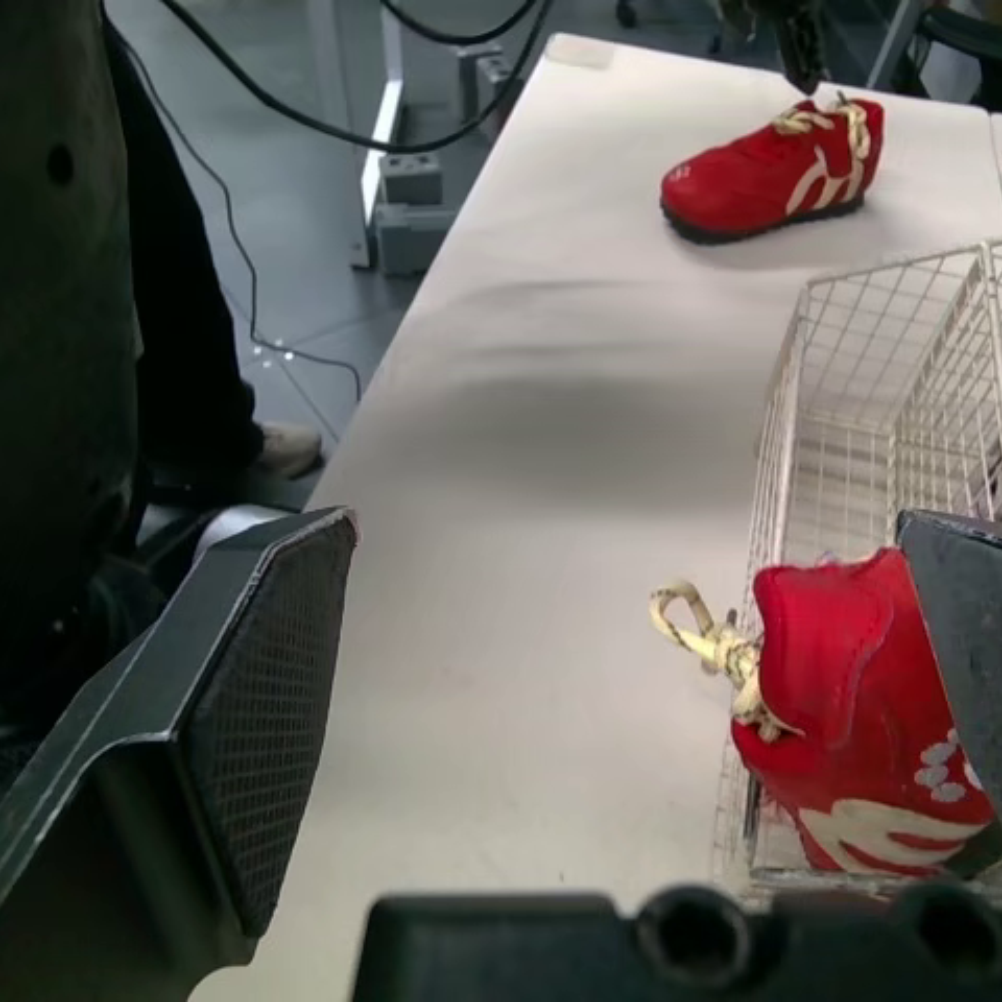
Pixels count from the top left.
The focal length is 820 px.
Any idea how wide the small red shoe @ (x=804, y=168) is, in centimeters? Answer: ~6.3 centimeters
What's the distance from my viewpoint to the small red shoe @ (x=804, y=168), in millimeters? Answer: ~525 millimeters
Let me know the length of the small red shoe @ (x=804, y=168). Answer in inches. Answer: ~6.0 inches
